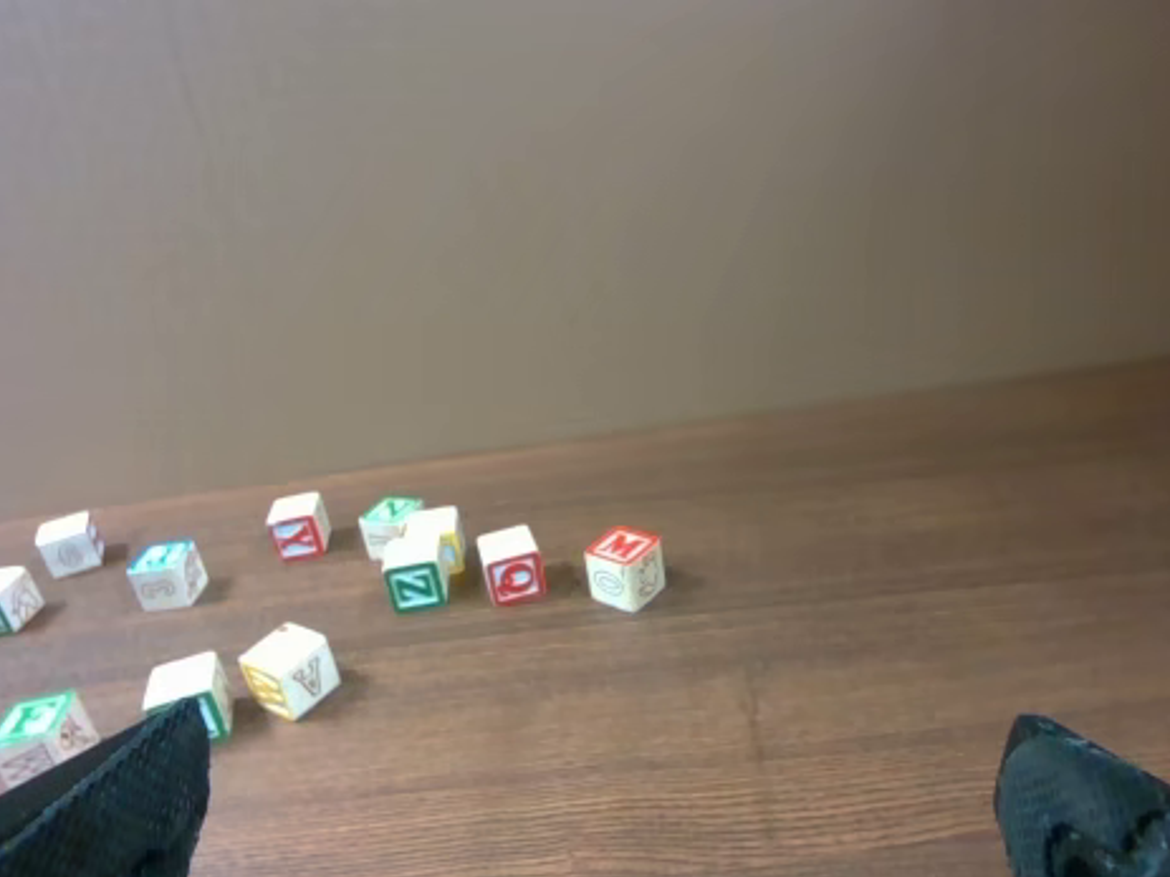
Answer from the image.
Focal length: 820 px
> Is a rightward sweep from the image centre the one that risks meeting the bee-and-Y cube at (46, 731)? Format: JSON
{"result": "no"}
> Which side of the animal cube at (289, 665) would you tap to send it away from the middle of the picture, right or left? Format: JSON
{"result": "right"}
> If this camera image were flipped horizontally twice, which side of the animal cube at (289, 665) would the bee-and-Y cube at (46, 731) be on: left or right? Format: JSON
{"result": "left"}
